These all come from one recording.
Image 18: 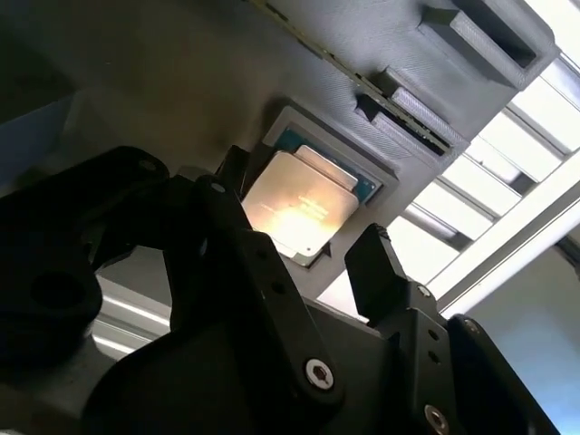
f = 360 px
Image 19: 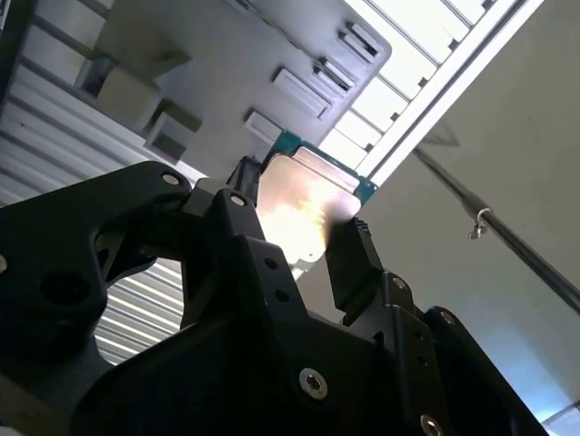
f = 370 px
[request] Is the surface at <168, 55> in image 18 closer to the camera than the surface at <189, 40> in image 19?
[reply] Yes
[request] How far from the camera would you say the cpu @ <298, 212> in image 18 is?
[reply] About 150 mm
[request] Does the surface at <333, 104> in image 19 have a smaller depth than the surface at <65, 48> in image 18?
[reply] No
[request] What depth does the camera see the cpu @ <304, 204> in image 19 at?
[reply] About 144 mm
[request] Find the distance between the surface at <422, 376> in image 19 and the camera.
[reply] About 78 mm
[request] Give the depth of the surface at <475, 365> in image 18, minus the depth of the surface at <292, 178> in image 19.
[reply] -43 mm
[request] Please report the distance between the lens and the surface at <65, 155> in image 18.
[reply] About 152 mm
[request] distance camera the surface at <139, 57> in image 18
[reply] About 131 mm
